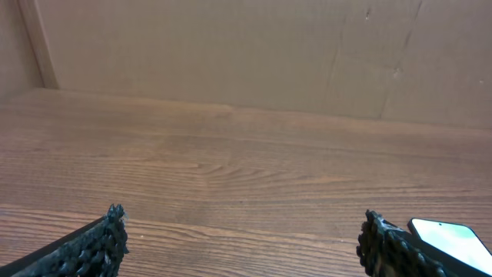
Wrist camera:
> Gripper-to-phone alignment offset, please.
Right: 25.0 centimeters, down: 16.8 centimeters
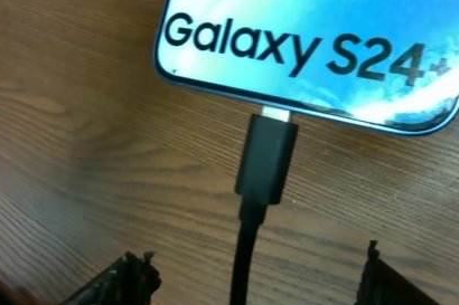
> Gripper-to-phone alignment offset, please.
Right: 1.7 centimeters, up: 5.9 centimeters
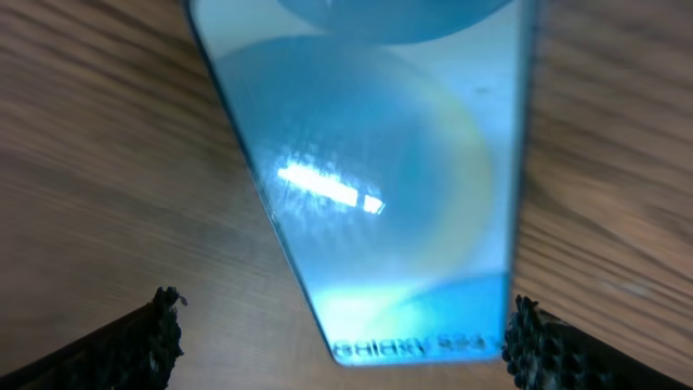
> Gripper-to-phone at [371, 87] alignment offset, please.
Right: 0.7 centimeters, up: 5.7 centimeters
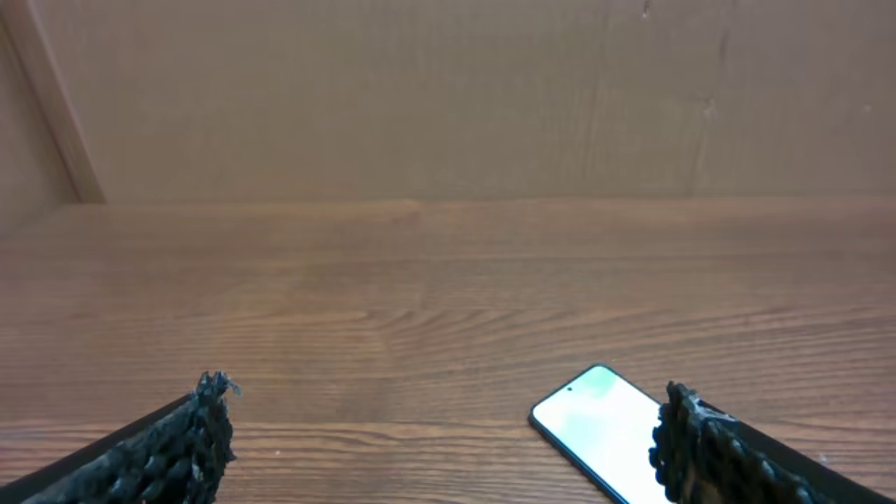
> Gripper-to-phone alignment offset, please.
Right: 9.4 centimeters, down: 15.1 centimeters
